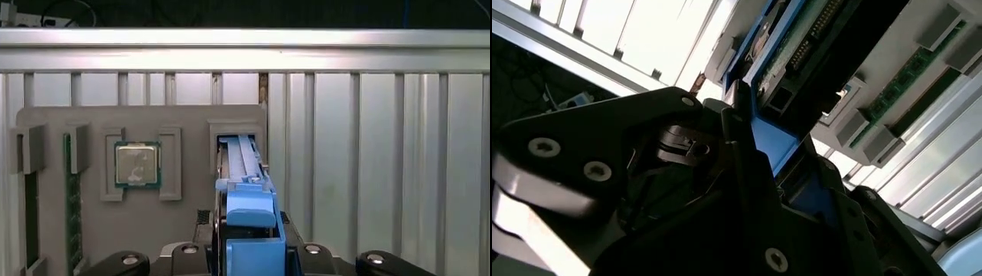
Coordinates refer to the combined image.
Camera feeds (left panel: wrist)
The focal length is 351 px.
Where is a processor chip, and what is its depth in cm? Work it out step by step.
Location: (137, 165)
Edge pixels: (114, 164), (159, 164)
Size in the image = 159 - 114 = 45 px
Real size ~ 3.5 cm
Depth = focal length * real size / size in the image = 351 * 3.5 / 45 = 27.3 cm
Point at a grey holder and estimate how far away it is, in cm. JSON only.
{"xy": [184, 123], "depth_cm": 28.6}
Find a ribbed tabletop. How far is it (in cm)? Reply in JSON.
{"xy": [386, 154], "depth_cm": 30.2}
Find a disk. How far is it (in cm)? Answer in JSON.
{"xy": [249, 211], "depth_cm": 12.9}
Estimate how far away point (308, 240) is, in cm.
30.1
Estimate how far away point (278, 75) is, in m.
0.30
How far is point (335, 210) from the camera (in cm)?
30.2
